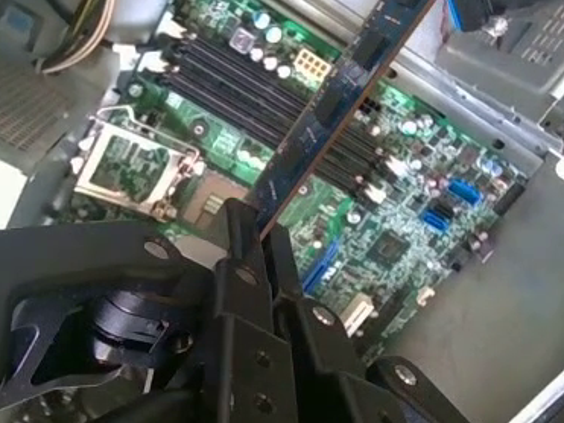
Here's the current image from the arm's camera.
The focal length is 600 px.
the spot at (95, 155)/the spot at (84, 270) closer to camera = the spot at (84, 270)
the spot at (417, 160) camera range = 37.4 centimeters
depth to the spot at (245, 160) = 37.0 centimeters
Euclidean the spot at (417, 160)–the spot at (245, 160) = 10.4 centimeters
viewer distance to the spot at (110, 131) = 33.8 centimeters
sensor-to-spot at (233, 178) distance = 37.7 centimeters
